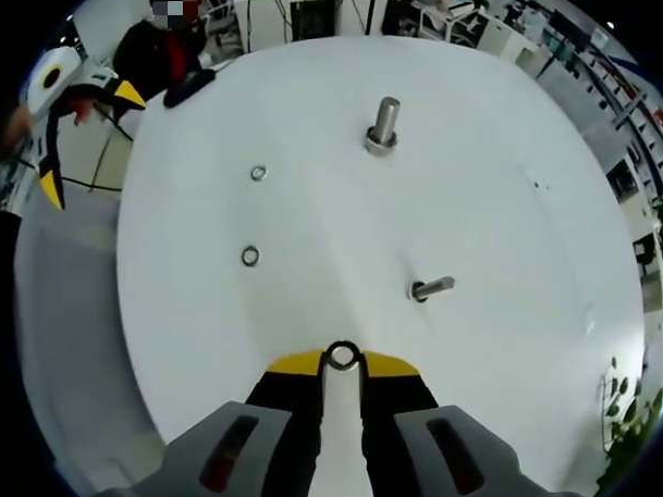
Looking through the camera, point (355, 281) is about twenty centimetres away.
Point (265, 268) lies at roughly twenty centimetres from the camera.
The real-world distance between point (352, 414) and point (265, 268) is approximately fifteen centimetres.
